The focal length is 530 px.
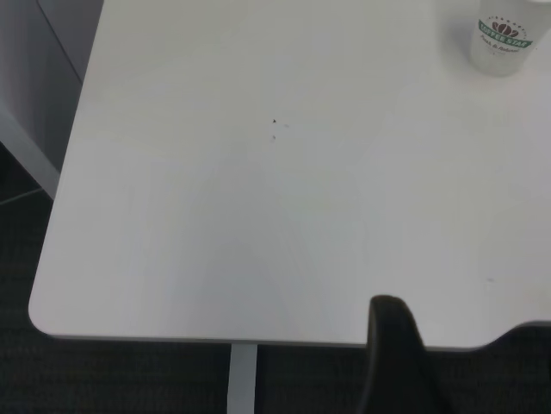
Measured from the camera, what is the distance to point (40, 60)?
0.69m

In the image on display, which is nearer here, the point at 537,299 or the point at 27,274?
the point at 537,299

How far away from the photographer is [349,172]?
53.0cm

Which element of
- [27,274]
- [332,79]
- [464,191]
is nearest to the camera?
[464,191]

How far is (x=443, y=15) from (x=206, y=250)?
0.39 metres

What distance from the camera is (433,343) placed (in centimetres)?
45.3

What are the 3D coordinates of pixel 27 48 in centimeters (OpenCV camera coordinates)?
(-31.1, -20.2, 65.5)

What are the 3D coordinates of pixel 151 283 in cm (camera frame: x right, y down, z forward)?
(-11.9, 6.4, 48.3)

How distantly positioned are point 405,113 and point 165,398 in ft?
3.56

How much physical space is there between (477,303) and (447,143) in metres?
0.17

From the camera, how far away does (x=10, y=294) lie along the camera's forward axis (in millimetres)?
1512

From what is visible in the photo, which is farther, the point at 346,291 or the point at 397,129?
the point at 397,129

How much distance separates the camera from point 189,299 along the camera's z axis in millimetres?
476

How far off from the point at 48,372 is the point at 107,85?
1084 millimetres

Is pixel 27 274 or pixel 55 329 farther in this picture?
pixel 27 274

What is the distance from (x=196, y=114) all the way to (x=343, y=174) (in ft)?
0.57

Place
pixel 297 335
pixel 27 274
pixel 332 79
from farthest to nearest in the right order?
pixel 27 274
pixel 332 79
pixel 297 335

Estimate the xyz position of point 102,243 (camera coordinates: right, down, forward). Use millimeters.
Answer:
(-170, 29, 502)

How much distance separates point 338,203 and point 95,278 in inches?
9.37

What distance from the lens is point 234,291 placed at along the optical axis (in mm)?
477

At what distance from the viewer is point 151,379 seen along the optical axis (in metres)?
1.39

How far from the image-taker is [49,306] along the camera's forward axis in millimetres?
476

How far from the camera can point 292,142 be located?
548 mm
